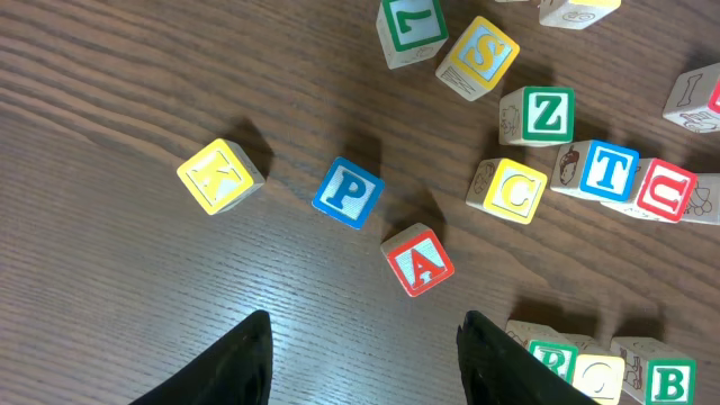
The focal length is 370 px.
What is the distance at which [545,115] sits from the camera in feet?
0.66

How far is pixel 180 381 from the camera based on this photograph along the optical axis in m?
0.06

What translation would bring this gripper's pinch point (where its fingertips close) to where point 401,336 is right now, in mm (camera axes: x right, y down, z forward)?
(26, 52, 139)

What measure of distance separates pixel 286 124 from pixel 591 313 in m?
0.23

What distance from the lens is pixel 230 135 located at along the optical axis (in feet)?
0.72

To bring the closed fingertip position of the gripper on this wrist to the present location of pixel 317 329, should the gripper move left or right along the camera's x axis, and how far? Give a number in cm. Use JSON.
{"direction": "left", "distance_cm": 2.7}

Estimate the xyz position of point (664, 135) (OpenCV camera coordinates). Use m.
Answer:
(0.197, -0.044, 0.236)

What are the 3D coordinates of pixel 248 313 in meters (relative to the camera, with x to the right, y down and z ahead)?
(-0.072, 0.069, 0.228)

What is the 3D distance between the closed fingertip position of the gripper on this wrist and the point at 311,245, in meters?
0.14

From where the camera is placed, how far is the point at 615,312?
24.2 centimetres

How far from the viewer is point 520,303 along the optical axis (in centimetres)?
23.8

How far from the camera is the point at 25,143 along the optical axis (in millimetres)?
213

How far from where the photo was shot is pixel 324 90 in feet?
0.73

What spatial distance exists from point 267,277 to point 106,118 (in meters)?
0.14

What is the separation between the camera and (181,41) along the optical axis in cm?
21.5

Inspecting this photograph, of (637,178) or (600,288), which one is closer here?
(637,178)

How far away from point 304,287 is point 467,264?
0.343 ft

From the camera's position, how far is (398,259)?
200 millimetres

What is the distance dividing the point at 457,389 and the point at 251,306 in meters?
0.14

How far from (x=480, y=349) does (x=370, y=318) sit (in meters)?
0.16

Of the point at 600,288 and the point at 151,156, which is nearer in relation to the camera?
the point at 151,156

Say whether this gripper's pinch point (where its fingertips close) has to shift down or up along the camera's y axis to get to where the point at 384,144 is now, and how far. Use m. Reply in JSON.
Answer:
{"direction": "up", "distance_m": 0.070}

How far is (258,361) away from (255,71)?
0.18 m

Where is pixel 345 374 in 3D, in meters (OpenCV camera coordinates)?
(-0.011, 0.110, 0.234)
